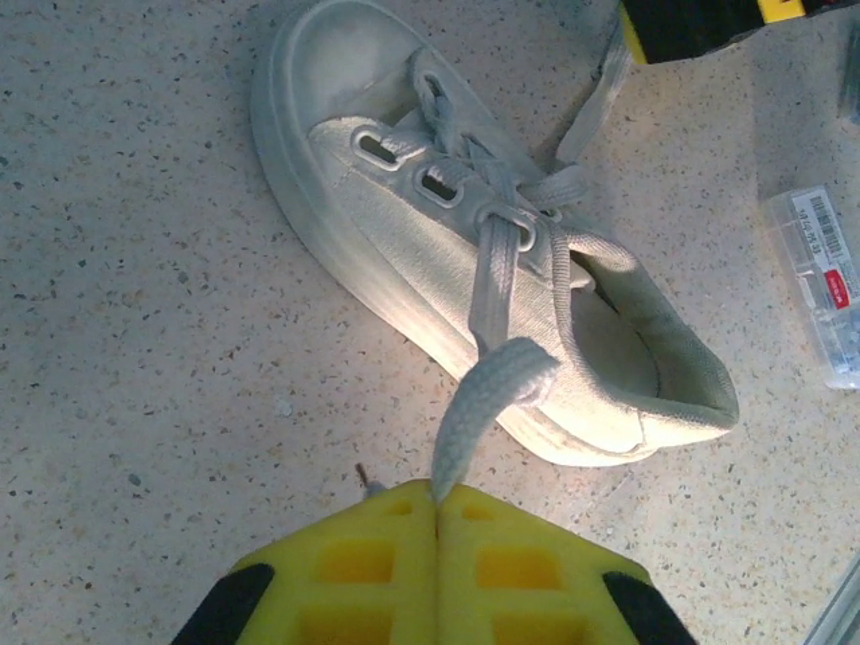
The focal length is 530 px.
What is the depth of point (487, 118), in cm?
22.3
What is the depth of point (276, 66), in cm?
21.0
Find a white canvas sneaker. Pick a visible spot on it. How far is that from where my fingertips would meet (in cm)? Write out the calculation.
Where the fingertips would meet: at (437, 514), depth ≈ 9.3 cm
White canvas sneaker: at (401, 184), depth ≈ 20.5 cm
Ahead = object depth - fingertip depth = 20.5 - 9.3 = 11.2 cm
Right of the fingertips ≈ -1.3 cm
Down from the fingertips ≈ -8.8 cm
Straight-line distance = √(ahead² + right² + down²) = √(11.2² + (-1.3)² + (-8.8)²) = 14.3 cm
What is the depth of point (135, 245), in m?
0.223
